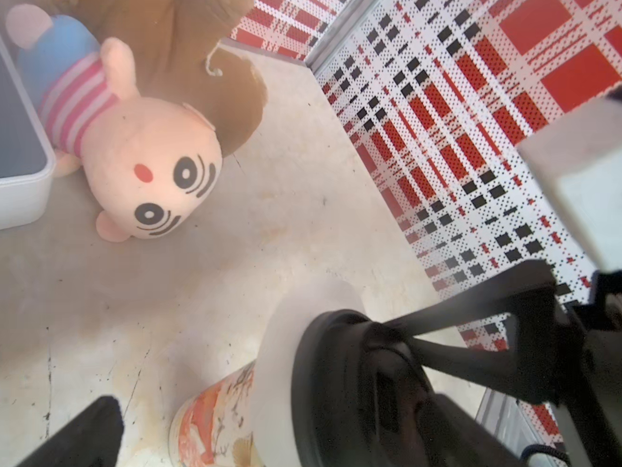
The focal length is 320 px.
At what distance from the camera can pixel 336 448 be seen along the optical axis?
0.115m

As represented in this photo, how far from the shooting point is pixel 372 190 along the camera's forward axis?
2.220 feet

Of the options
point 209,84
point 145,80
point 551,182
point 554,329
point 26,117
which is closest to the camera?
point 551,182

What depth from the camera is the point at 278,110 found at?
1.861 ft

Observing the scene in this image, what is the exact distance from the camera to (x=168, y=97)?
0.295m

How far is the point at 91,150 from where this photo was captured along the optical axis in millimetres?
219

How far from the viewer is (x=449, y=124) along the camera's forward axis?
0.678 m

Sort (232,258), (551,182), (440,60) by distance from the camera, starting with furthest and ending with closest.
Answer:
1. (440,60)
2. (232,258)
3. (551,182)

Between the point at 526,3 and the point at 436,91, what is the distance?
173 millimetres

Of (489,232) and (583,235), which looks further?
(489,232)

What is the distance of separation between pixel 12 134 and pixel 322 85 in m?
0.729

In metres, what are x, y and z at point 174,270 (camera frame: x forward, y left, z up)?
(0.297, 0.135, -0.034)

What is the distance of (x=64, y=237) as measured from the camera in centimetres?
24.1

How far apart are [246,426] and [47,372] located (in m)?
0.156

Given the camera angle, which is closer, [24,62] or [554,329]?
[554,329]

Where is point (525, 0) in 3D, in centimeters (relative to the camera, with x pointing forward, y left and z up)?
(58.3, -35.6, 36.9)

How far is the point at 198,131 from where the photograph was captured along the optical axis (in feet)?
0.806

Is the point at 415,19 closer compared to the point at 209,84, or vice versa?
the point at 209,84

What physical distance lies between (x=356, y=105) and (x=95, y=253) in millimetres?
674

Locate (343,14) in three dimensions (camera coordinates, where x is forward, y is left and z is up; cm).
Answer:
(72.4, -6.9, 46.1)

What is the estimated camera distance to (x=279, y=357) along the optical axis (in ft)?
0.443

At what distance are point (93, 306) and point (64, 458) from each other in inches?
8.09

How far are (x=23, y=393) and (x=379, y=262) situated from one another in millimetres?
492
